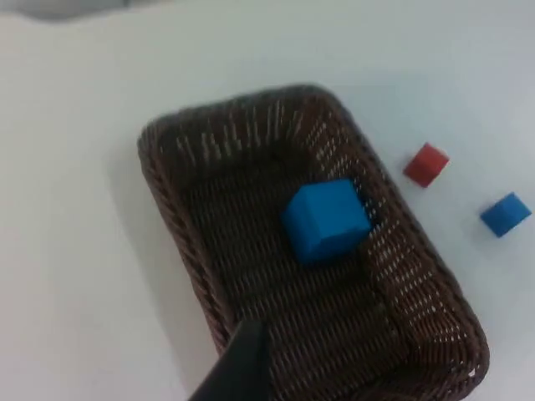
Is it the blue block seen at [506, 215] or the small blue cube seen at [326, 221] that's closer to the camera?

The small blue cube.

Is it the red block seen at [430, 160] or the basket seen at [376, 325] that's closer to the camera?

The basket.

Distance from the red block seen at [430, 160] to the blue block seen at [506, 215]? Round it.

9 centimetres.

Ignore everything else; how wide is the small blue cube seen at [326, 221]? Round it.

7 centimetres.

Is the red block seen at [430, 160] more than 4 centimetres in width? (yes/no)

No.

